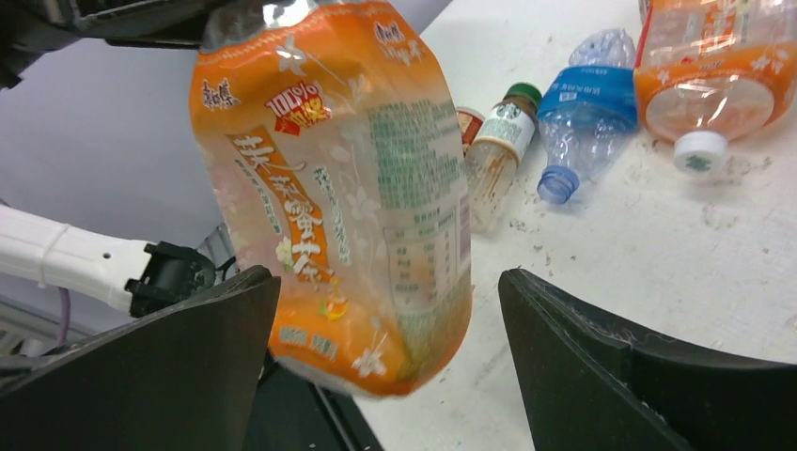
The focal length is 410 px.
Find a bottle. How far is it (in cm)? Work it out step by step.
Pixel: (496, 150)
Edge pixels: (472, 144), (518, 165)
Apparent size = sqrt((518 - 472)^2 + (165 - 144)^2) = 51 px
True size: about 5.0 cm
Distance = focal length * true size / apparent size = 410 * 5.0 / 51 = 40.2 cm
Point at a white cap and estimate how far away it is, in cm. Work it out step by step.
Pixel: (701, 146)
Edge pixels: (701, 131), (701, 174)
Apparent size = 174 - 131 = 43 px
True size: about 3.1 cm
Distance = focal length * true size / apparent size = 410 * 3.1 / 43 = 29.6 cm
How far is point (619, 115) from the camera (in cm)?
37.0
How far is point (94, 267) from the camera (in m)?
0.403
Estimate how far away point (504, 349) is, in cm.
32.7
